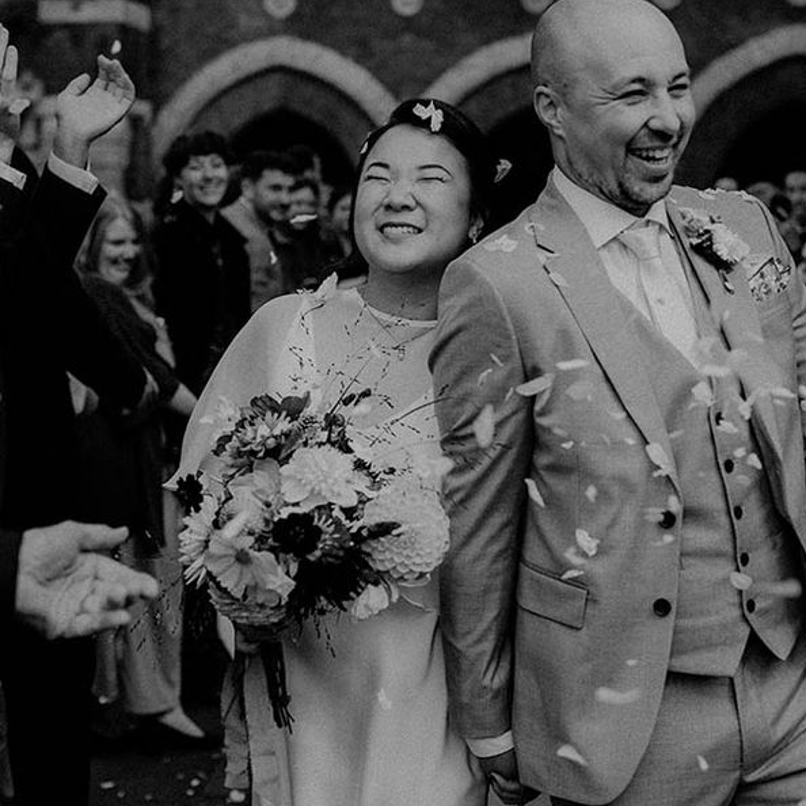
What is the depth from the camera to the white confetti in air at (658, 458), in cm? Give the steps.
Edges: (649, 443), (667, 474)
Real size parallel to the image plane ≈ 6.7 cm
Size in pixels = √((667 - 649)² + (474 - 443)²) = 36 px
Focal length ≈ 1550 px
Distance from the camera = focal length · real size / size in pixels = 1550 · 6.7 / 36 = 288.5 cm
